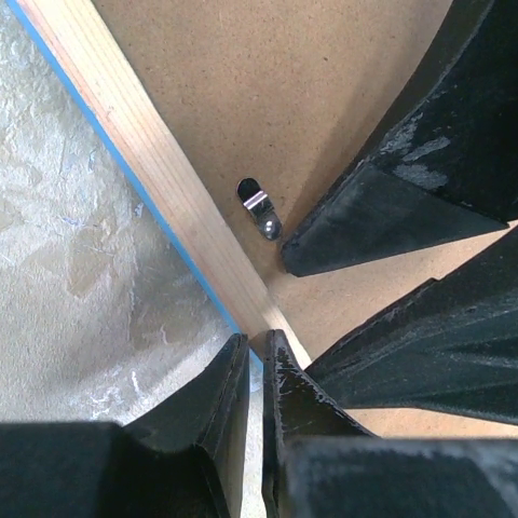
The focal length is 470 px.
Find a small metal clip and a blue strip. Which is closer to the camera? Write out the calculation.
Small metal clip: pixel (251, 194), depth: about 14.2 cm
Blue strip: pixel (42, 49), depth: about 11.4 cm
Comparison: 11.4 < 14.2
Answer: blue strip
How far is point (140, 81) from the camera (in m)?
0.121
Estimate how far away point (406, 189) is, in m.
0.131
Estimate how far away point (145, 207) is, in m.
0.142
